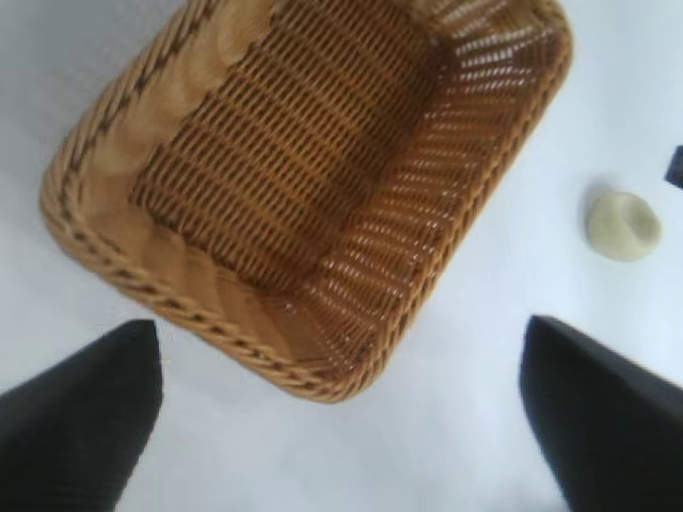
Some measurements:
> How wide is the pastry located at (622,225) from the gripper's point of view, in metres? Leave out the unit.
0.061
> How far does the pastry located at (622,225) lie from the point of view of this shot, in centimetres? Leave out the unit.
47.3
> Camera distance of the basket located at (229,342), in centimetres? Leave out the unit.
25.2
